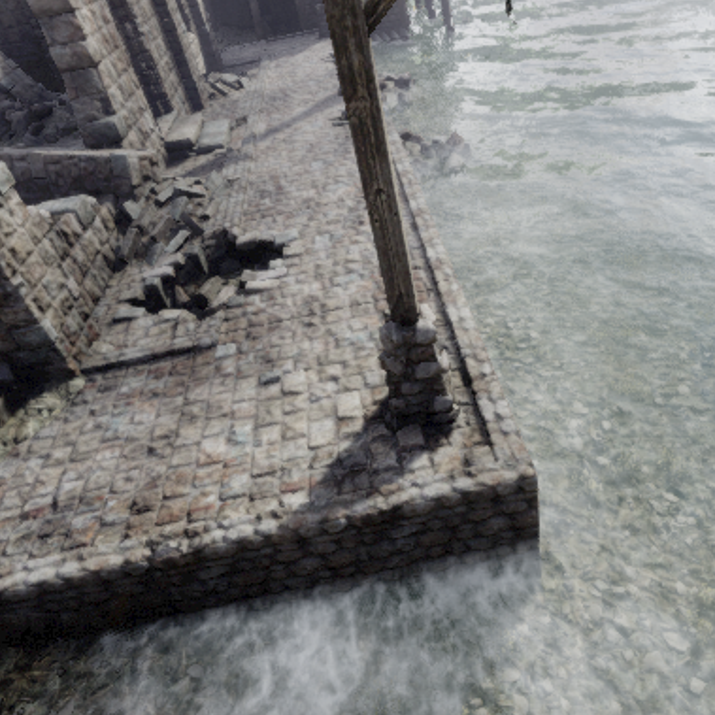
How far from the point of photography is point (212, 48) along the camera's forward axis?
24.0m

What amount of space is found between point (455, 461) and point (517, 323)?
519cm

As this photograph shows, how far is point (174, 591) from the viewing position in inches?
251

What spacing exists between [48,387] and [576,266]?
970 cm

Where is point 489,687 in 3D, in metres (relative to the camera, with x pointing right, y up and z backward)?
(1.35, -3.35, -5.90)

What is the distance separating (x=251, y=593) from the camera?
6.52 metres

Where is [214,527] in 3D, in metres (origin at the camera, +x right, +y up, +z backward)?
(-1.42, -1.72, -6.19)

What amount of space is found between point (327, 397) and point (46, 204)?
22.8 ft

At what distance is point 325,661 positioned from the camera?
6328 mm

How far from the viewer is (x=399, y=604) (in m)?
6.74

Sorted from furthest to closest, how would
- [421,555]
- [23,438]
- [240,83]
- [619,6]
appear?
[619,6] → [240,83] → [23,438] → [421,555]

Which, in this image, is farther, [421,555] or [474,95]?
[474,95]

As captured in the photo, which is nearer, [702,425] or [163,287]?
[702,425]

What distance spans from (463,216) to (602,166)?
15.6 ft

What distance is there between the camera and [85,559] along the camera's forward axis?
6.23 m

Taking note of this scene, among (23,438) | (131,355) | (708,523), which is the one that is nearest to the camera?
(708,523)

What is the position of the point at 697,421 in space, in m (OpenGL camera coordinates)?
(4.95, -0.94, -8.34)

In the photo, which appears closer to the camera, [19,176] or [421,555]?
[421,555]

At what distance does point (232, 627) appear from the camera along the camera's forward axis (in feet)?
22.1

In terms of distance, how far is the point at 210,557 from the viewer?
610cm

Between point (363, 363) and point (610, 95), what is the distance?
58.8ft

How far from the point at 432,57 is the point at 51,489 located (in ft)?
88.6

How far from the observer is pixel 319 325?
8.93 m
